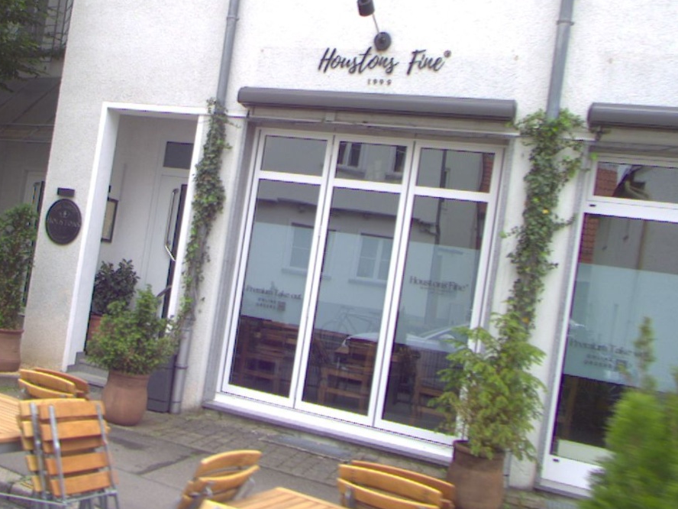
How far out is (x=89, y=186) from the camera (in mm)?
7774

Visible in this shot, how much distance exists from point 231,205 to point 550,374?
10.4ft

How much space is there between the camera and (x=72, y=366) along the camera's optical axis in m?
7.67

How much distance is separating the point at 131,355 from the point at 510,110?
3.67m

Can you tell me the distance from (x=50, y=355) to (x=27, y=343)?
1.02 ft

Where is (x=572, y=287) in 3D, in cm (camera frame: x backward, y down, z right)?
(-654, 26, 186)

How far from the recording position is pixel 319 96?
22.5 feet

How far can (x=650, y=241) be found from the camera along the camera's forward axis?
36.4 feet

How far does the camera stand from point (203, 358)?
23.8 ft

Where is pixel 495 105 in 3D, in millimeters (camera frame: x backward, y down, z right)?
(-6421, -1167, 1244)

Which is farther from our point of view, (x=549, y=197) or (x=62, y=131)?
(x=62, y=131)

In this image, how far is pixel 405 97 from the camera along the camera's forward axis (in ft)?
21.9

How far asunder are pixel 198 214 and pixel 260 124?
3.47 feet

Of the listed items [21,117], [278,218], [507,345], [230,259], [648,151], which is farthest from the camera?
[278,218]

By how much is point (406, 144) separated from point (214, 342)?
254cm

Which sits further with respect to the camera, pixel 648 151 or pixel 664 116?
pixel 648 151

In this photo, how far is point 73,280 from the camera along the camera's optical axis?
25.3 ft

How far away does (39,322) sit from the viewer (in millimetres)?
7812

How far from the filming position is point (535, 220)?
253 inches

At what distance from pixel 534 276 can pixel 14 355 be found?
4.88 m

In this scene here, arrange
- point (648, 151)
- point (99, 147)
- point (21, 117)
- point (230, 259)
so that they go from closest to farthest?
point (648, 151), point (230, 259), point (99, 147), point (21, 117)

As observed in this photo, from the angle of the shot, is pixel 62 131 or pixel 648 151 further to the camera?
pixel 62 131

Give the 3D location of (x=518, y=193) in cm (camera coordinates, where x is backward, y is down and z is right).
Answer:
(-665, -49, 146)
